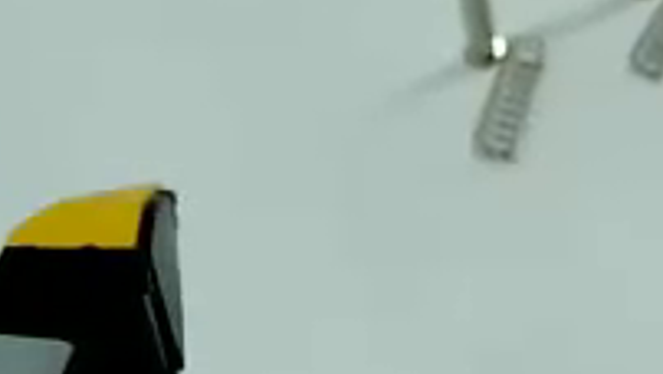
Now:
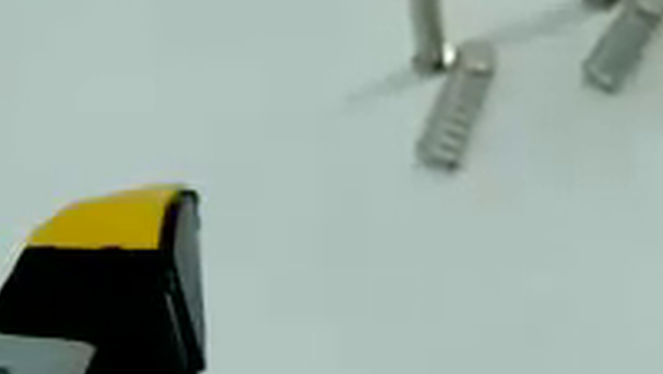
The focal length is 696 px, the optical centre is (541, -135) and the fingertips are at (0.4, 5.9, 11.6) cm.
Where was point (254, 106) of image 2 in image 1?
[306, 107]
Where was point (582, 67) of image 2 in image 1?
[629, 55]
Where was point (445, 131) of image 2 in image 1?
[497, 122]
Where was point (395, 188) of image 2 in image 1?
[446, 181]
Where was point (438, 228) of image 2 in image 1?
[487, 220]
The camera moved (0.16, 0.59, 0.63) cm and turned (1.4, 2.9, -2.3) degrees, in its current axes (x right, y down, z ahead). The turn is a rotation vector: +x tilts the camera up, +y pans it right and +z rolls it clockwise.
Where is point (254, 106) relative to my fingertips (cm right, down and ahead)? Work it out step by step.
Same point in image 1: (306, 107)
Lens distortion: too large to triangulate
Estimated depth ≈ 24.9 cm
Right of the camera ≈ -11.4 cm
Down from the camera ≈ 9.6 cm
Offset = (right, down, depth) - fingertips = (-11.4, 9.6, 24.9) - (0.4, 5.9, 11.6) = (-11.8, 3.7, 13.3) cm
Between the fingers? no
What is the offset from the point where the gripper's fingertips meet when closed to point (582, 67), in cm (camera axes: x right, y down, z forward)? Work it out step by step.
Same point in image 1: (629, 55)
Lens distortion: small
Without the rotation = (629, 55) rotated by (-1.4, -2.9, 2.3) degrees = (586, 75)
Shift in y = 75 - 67 = 8 px, too small to triangulate
Estimated depth ≈ 26.3 cm
Right of the camera ≈ 1.6 cm
Down from the camera ≈ 7.9 cm
Offset = (right, down, depth) - fingertips = (1.6, 7.9, 26.3) - (0.4, 5.9, 11.6) = (1.2, 2.0, 14.7) cm
Between the fingers? no
